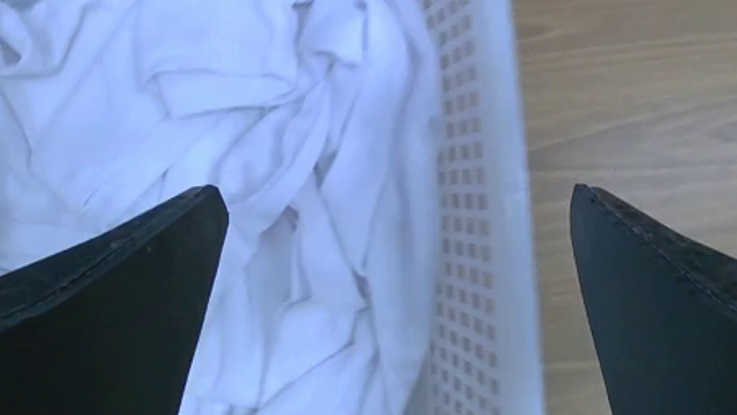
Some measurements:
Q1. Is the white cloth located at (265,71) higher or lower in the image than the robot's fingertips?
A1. Higher.

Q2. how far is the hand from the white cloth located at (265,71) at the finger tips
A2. 0.169 metres.

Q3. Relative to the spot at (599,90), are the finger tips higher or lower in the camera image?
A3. Lower.

